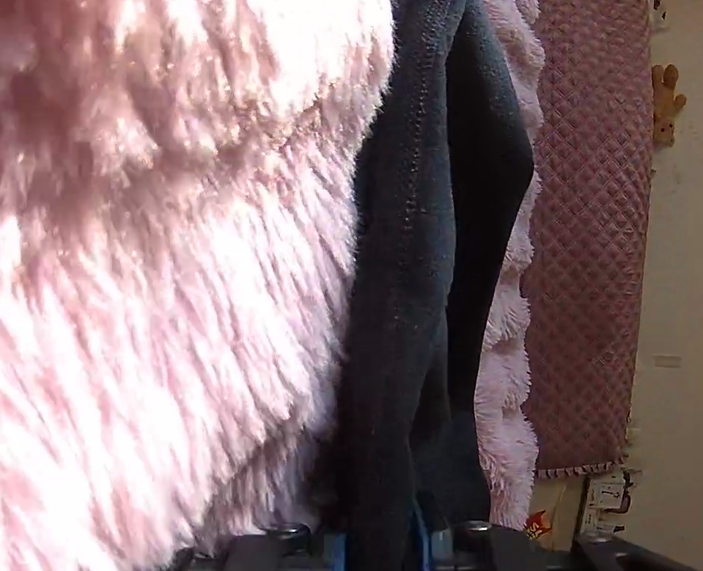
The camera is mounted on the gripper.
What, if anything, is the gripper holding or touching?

The gripper appears to be holding a piece of dark fabric between its jaws.

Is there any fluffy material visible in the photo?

Yes, there is.

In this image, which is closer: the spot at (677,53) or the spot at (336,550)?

the spot at (336,550)

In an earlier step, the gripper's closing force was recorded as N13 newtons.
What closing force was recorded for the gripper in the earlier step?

N13 newtons

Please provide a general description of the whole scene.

The view appears to be turned on its side and shows a fluffy pale pink textile filling much of the left side, with dark fabric beside it. Further right are a quilted pink panel and a pale wall, with a small tan plush-like object near the upper right edge. Parts of the gripper are visible along the bottom.

